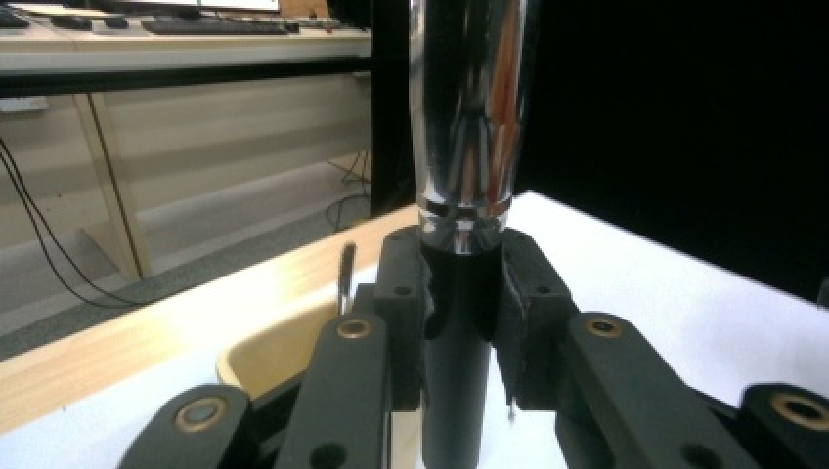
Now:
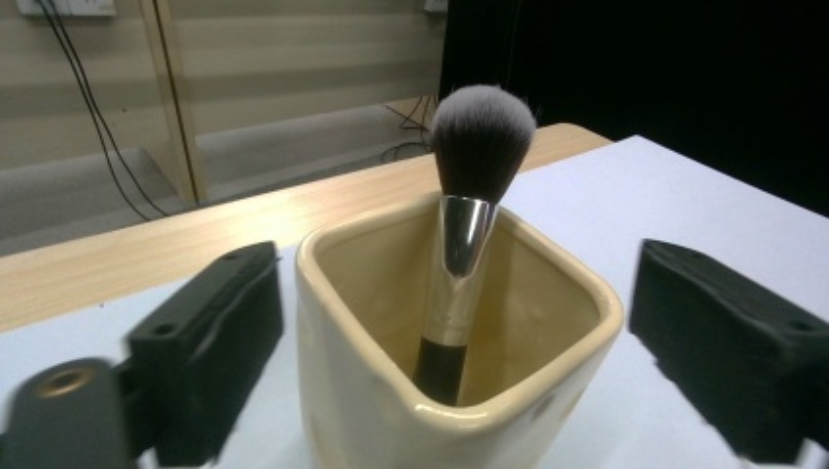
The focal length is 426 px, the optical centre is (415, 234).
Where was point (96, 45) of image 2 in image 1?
[28, 137]
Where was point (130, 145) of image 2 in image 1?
[66, 229]
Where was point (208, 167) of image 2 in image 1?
[150, 239]
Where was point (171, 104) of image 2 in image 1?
[108, 185]
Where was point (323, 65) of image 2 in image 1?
[260, 133]
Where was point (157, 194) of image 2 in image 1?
[97, 273]
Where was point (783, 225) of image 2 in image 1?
[639, 261]
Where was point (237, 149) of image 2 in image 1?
[180, 219]
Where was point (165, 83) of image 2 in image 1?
[101, 166]
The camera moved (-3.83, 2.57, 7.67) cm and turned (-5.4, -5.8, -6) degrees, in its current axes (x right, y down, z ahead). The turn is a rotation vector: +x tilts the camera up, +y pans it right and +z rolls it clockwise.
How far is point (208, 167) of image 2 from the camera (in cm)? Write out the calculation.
Same point in image 1: (150, 239)
Lens distortion: small
With the camera's turn undone = (150, 239) rotated by (5.4, 5.8, 6) degrees = (208, 175)
Shift in y = 175 - 167 = 8 px, too small to triangulate
Depth by eye ≈ 146.1 cm
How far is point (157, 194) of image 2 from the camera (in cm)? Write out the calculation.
Same point in image 1: (97, 273)
Lens distortion: small
With the camera's turn undone = (97, 273) rotated by (5.4, 5.8, 6) degrees = (160, 203)
Shift in y = 203 - 194 = 9 px, too small to triangulate
Depth by eye ≈ 134.7 cm
